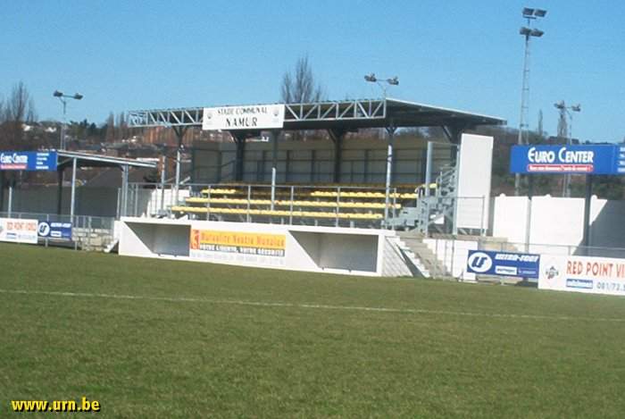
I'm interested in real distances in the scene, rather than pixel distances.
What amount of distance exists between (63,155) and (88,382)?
45.7m

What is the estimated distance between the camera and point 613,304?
27031mm

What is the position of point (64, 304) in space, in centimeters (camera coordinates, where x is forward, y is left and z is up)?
(1669, 439, -168)

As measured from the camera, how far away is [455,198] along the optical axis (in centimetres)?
4000

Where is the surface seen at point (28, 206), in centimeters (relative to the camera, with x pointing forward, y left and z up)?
(6406, 1933, 18)

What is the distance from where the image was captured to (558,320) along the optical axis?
67.9 feet

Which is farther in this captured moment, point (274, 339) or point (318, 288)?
point (318, 288)

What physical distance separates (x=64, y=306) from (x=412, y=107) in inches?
1031

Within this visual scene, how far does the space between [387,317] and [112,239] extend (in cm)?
3404

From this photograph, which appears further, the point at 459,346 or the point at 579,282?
the point at 579,282

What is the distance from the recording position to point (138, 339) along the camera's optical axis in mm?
12914

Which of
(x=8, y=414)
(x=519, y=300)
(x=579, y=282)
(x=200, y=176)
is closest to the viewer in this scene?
(x=8, y=414)

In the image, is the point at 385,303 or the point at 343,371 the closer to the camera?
the point at 343,371

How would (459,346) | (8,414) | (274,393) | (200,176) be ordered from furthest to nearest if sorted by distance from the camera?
(200,176), (459,346), (274,393), (8,414)

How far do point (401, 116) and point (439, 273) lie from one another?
28.5 ft

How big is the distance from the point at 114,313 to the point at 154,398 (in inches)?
268

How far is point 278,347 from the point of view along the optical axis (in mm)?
13211

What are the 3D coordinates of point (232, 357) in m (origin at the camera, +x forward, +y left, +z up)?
(12.00, 1.02, -1.89)

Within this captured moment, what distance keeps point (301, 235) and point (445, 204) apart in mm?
6510

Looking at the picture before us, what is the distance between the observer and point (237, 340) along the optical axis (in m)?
13.6

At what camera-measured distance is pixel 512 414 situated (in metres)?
9.87

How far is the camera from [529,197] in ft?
129

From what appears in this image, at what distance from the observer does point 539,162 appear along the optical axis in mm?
38500
